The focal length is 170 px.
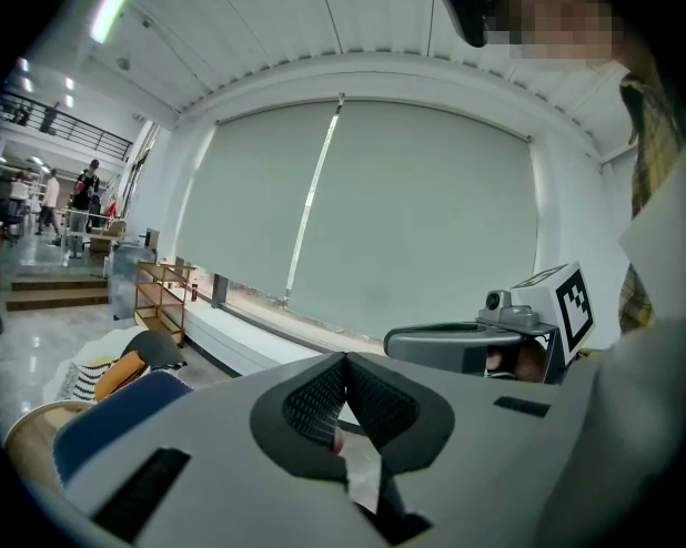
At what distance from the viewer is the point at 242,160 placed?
1325mm

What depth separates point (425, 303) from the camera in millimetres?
992

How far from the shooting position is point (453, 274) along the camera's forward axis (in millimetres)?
957

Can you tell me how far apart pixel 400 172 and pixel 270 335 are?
1.602 metres

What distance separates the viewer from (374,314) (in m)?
1.059

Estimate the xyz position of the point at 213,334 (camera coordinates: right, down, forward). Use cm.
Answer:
(-104.6, 49.7, 111.9)

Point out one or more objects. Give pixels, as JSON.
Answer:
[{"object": "chair", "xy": [120, 415]}]

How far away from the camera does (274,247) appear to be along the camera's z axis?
1217 mm

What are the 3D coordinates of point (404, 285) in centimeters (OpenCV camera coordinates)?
(38.9, 7.4, 102.2)

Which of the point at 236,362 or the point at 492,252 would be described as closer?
the point at 492,252

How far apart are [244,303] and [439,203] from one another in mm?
1866

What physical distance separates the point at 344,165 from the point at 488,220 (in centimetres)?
109.8

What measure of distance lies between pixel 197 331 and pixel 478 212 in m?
2.428

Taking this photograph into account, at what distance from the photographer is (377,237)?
1062 millimetres

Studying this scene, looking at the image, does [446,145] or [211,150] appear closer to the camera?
[446,145]

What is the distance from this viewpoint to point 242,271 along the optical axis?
1.283 meters

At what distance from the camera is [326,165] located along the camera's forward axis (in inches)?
44.87

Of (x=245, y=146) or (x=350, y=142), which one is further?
(x=245, y=146)
